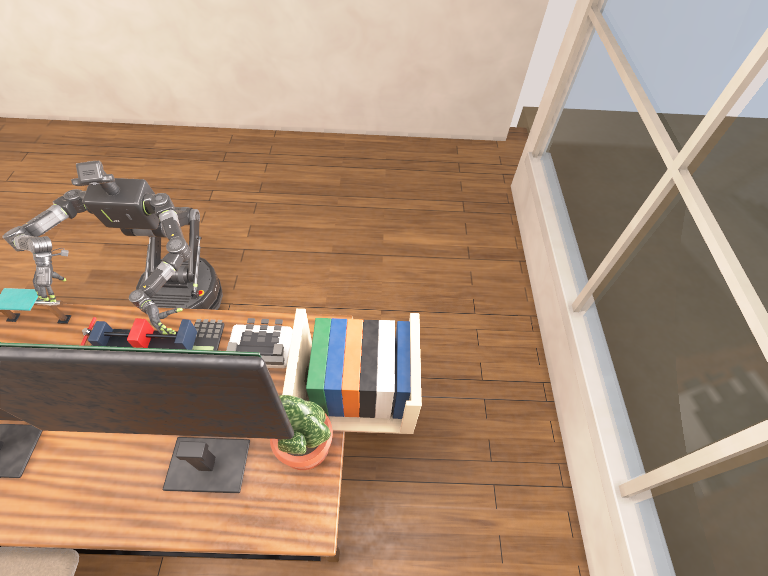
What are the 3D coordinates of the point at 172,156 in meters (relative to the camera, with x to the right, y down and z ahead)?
(-1.969, -1.224, 4.133)

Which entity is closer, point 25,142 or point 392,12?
point 392,12

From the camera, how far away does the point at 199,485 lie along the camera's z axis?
6.027 feet

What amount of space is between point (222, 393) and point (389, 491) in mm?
1701

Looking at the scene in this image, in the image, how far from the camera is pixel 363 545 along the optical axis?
239.1 centimetres

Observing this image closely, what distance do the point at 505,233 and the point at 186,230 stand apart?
2.636 meters

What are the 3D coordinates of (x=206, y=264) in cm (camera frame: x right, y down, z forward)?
(-124.8, -16.5, 312.1)

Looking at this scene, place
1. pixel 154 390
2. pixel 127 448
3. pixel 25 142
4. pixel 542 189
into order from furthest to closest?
pixel 25 142 → pixel 542 189 → pixel 127 448 → pixel 154 390

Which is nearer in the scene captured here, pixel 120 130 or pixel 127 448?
pixel 127 448

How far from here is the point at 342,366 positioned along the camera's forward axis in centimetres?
181.5

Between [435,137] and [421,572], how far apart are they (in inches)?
144.91

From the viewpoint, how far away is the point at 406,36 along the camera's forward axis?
3.652 m

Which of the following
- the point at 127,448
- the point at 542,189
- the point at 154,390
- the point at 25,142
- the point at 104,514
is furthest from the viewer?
the point at 25,142

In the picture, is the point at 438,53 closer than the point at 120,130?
Yes

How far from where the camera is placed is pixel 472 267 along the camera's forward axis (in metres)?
3.513

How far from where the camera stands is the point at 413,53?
3.764 metres

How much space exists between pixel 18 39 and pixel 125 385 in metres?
4.258

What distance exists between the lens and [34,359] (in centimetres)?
103.8

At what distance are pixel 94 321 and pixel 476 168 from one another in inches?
130.76

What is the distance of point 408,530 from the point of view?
8.005 ft

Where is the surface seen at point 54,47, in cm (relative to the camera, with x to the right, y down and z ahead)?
(-281.7, -205.6, 379.5)

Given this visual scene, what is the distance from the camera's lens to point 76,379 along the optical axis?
3.677ft

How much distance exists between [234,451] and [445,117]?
353.0 centimetres
